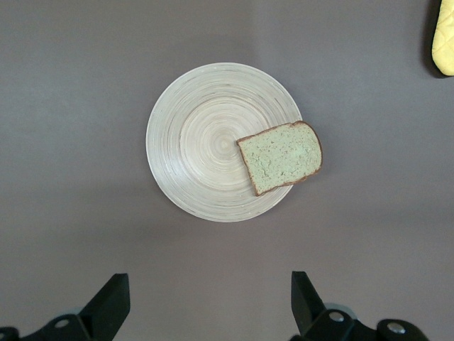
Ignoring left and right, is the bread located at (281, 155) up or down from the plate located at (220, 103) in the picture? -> down
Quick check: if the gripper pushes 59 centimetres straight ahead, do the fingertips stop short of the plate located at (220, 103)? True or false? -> false
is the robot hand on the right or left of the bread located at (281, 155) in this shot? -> left
